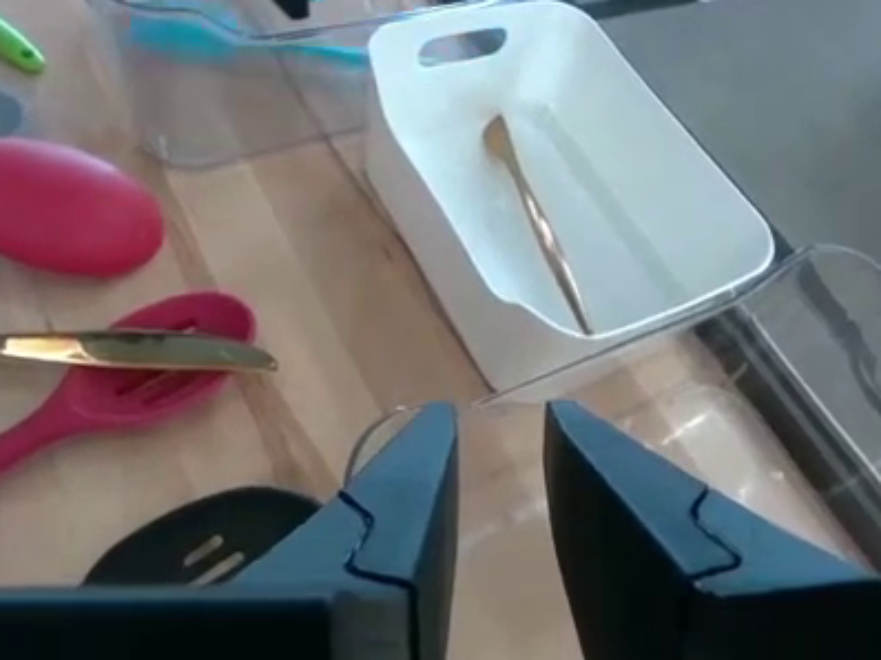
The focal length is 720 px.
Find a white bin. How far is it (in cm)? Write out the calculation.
Location: (658, 229)
Edges: (408, 248), (658, 100)
Apparent size = sqrt((658 - 408)^2 + (248 - 100)^2) = 291 px
Physical size ≈ 15.2 cm
Depth = focal length * physical size / apparent size = 720 * 15.2 / 291 = 37.6 cm
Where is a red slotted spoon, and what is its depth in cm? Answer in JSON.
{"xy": [102, 399], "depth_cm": 29.8}
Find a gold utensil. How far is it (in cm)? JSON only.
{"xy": [496, 133], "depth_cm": 43.7}
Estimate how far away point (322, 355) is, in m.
0.347
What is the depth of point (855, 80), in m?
2.193
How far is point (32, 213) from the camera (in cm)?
31.9
